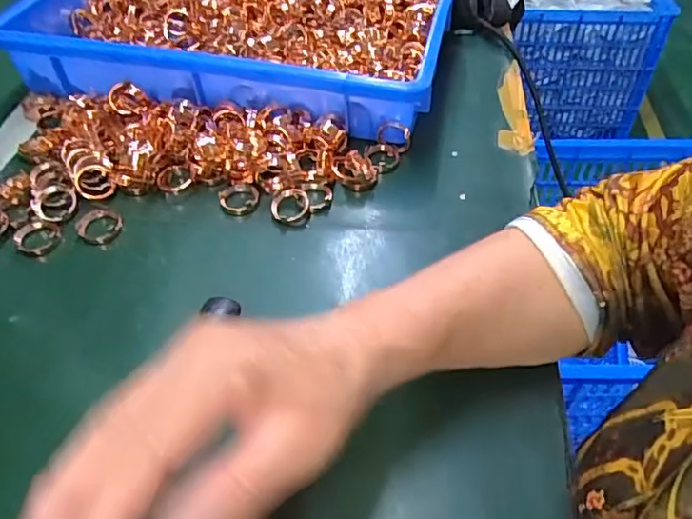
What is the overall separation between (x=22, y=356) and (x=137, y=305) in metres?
0.066

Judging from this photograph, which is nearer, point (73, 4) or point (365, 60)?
point (365, 60)

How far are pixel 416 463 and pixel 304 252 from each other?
0.512 feet

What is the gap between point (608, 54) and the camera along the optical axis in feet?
4.491

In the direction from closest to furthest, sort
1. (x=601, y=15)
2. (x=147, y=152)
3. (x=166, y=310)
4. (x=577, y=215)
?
(x=577, y=215), (x=166, y=310), (x=147, y=152), (x=601, y=15)

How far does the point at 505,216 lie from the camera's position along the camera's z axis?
1.365 ft

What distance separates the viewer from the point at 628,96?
145.5 centimetres

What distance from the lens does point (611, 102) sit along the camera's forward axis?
146.5cm

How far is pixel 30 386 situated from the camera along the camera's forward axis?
337 millimetres

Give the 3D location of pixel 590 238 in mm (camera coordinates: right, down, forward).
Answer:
(135, -12, 311)

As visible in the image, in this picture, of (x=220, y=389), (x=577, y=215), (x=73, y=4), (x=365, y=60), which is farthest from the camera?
(x=73, y=4)

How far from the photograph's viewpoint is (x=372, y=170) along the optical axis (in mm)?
438

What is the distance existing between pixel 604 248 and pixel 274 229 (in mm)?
218

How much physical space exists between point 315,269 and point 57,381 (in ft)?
0.522

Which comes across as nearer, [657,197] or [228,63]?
[657,197]

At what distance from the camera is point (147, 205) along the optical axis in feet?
1.401

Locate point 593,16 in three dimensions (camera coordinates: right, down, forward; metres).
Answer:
(0.585, -0.574, 1.296)

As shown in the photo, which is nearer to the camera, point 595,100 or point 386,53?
point 386,53

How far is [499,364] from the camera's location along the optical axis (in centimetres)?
31.7

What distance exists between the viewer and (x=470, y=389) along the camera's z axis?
32.9 cm

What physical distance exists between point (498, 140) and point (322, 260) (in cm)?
19.4

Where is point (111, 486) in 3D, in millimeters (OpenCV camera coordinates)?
(-74, 71, 194)

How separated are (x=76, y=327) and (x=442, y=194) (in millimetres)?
259
